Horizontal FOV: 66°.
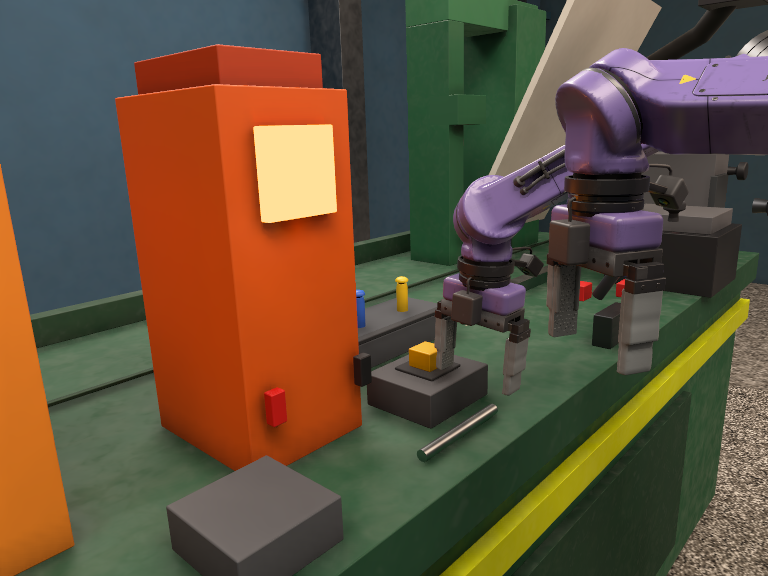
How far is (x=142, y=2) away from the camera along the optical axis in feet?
9.156

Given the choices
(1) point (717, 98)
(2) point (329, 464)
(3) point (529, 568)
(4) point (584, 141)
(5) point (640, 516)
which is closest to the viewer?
(1) point (717, 98)

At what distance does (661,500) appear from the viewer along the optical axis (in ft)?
4.597

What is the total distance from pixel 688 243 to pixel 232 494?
1.182 meters

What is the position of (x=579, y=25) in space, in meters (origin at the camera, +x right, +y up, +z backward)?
(0.470, 0.631, -1.419)

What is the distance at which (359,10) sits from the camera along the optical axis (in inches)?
134.54

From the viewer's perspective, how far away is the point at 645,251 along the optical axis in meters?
0.489

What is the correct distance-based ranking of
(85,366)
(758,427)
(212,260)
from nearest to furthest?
(212,260) < (85,366) < (758,427)

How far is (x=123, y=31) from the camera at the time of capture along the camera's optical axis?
274.7 centimetres

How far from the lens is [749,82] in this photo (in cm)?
41.5

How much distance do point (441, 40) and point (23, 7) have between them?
6.277 feet

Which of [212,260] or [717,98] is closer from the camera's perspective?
[717,98]

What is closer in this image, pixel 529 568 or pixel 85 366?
pixel 529 568

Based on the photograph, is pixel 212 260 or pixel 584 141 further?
pixel 212 260

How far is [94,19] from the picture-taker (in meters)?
2.647

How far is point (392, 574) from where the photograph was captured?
0.605 meters

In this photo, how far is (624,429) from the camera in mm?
1096

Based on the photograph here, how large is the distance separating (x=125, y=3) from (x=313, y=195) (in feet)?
8.679

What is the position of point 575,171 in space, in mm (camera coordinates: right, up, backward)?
(164, 100, -507)

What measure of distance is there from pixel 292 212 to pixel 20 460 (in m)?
0.351

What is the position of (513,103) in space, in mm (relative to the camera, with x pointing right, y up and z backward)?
(398, 567, -1817)

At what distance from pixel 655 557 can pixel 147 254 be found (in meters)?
1.376

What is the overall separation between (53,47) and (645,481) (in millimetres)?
2770
